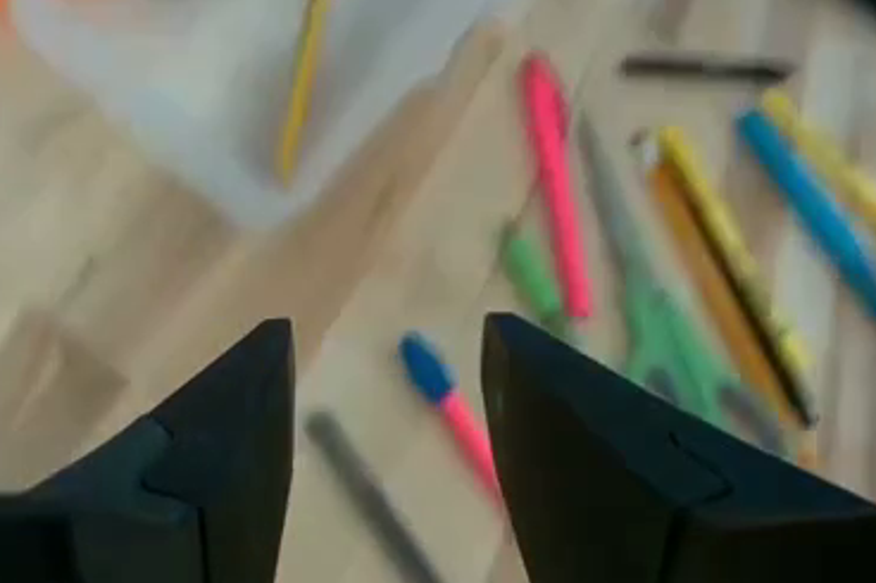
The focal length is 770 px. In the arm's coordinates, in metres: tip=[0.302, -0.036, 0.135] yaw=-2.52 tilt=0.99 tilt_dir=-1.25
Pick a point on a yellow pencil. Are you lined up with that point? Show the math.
Yellow pencil: at (862, 196)
Where the gripper would land if it went straight down: (156, 540)
Error right in the image: about 0.380 m
Error up in the image: about 0.210 m
Image right, in the arm's axes = (cos(yaw), sin(yaw)) = (cos(-2.52), sin(-2.52)) = (-0.813, -0.582)
Image up, in the arm's axes = (-sin(yaw), cos(yaw)) = (0.582, -0.813)
Move = error right * image right + error up * image up = 0.380 * (-0.813, -0.582) + 0.210 * (0.582, -0.813) = (-0.187, -0.392) m
Target = tip + move = (0.302, -0.036) + (-0.187, -0.392) = (0.115, -0.428) m
Length of the move = sqrt((-0.187)^2 + (-0.392)^2) = 0.434 m
Lined up (within 0.02 m)? 0.434 >= 0.02, so no
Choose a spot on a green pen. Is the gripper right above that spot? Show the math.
Green pen: at (524, 262)
Where the gripper would land if it went straight down: (156, 540)
Error right in the image: about 0.135 m
Error up in the image: about 0.114 m
Image right, in the arm's axes = (cos(yaw), sin(yaw)) = (cos(-2.52), sin(-2.52)) = (-0.813, -0.582)
Image up, in the arm's axes = (-sin(yaw), cos(yaw)) = (0.582, -0.813)
Move = error right * image right + error up * image up = 0.135 * (-0.813, -0.582) + 0.114 * (0.582, -0.813) = (-0.043, -0.171) m
Target = tip + move = (0.302, -0.036) + (-0.043, -0.171) = (0.259, -0.207) m
Length of the move = sqrt((-0.043)^2 + (-0.171)^2) = 0.176 m
Lined up (within 0.02 m)? 0.176 >= 0.02, so no
